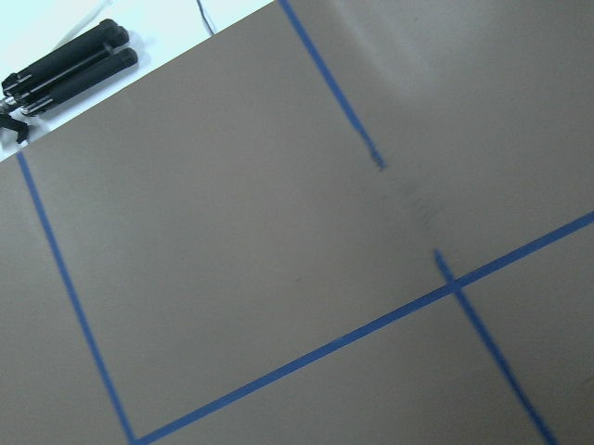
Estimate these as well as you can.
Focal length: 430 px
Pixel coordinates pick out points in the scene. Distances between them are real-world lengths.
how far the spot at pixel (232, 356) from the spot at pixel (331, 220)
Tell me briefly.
Estimated: 18.5 centimeters.

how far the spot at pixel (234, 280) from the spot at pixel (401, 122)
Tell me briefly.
Estimated: 25.8 centimeters.

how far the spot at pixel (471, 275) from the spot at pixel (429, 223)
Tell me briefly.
Estimated: 6.8 centimeters.

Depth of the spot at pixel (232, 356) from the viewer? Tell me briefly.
The camera is 47.2 centimeters from the spot at pixel (232, 356).

